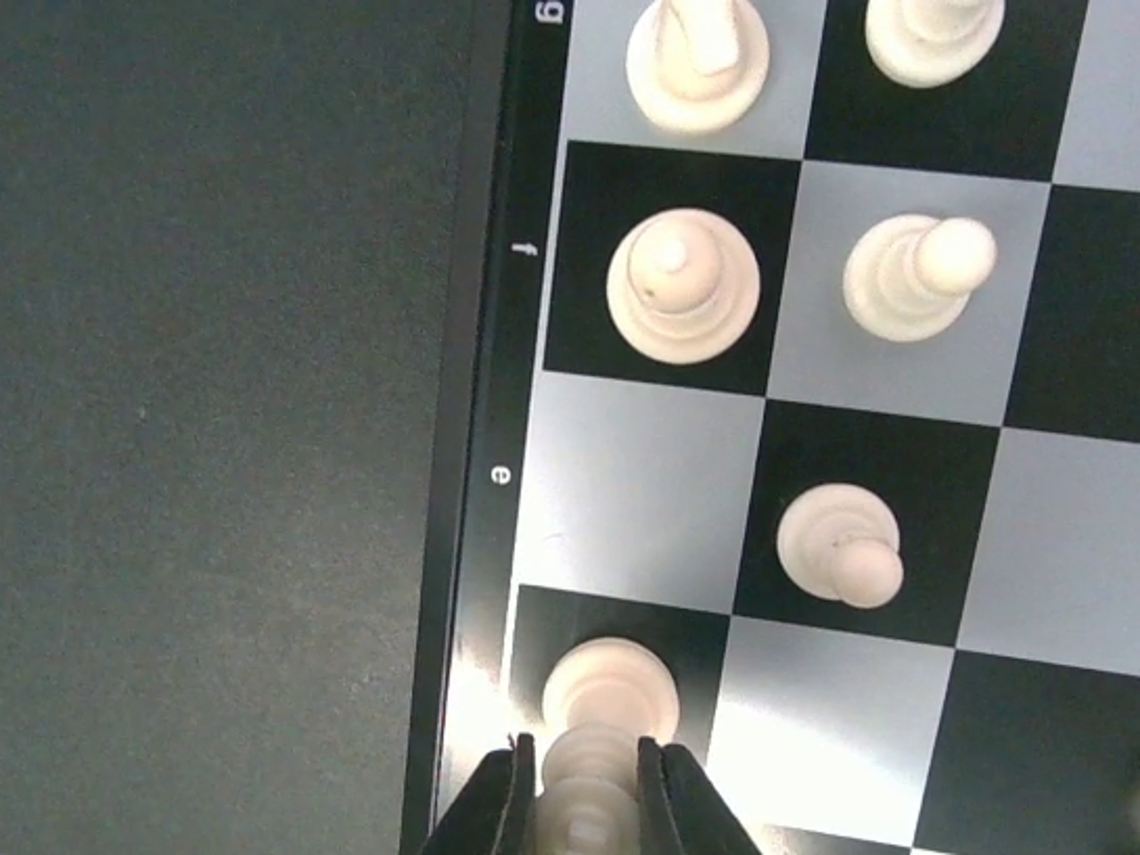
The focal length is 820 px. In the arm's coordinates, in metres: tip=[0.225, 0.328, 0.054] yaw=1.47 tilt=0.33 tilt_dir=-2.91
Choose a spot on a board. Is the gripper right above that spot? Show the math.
Board: at (969, 768)
Spot straight below the gripper: (586, 788)
Error right in the image ≈ 0.052 m
Error up in the image ≈ -0.009 m, after correcting for the viewing angle (in raw pixels, the point is above the landing spot)
Image right, in the arm's axes = (cos(yaw), sin(yaw)) = (cos(1.47), sin(1.47)) = (0.101, 0.995)
Image up, in the arm's axes = (-sin(yaw), cos(yaw)) = (-0.995, 0.101)
Move = error right × image right + error up × image up = 0.052 × (0.101, 0.995) + (-0.009) × (-0.995, 0.101) = (0.014, 0.051) m
Target = tip + move = (0.225, 0.328) + (0.014, 0.051) = (0.239, 0.379) m
Length of the move = √(0.014² + 0.051²) = 0.053 m
Lined up (within 0.02 m)? 0.053 ≥ 0.02, so no
